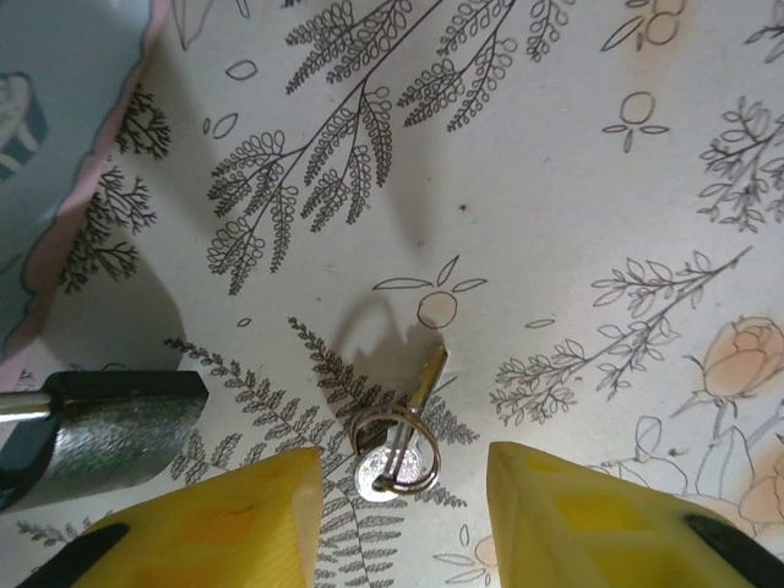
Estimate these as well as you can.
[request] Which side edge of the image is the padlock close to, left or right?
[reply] left
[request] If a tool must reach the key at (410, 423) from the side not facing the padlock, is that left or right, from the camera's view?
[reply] right
